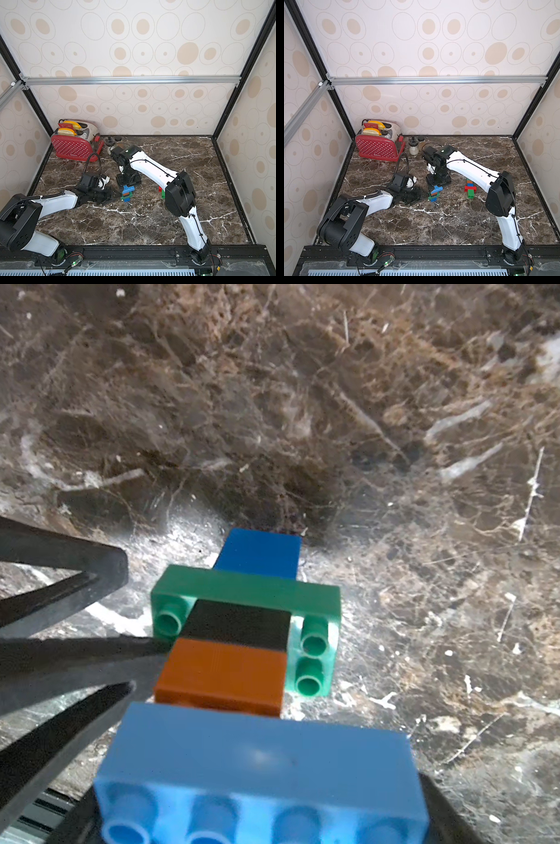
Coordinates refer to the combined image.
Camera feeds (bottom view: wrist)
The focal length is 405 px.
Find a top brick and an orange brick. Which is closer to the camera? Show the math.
Top brick: at (258, 772), depth ≈ 8.0 cm
Orange brick: at (222, 672), depth ≈ 10.5 cm
Comparison: 8.0 < 10.5
Closer: top brick
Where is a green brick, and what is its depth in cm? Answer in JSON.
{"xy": [314, 641], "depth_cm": 13.1}
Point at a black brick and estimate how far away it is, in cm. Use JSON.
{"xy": [236, 622], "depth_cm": 12.1}
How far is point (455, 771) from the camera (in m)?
0.23
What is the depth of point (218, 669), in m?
0.10
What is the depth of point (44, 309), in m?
0.16
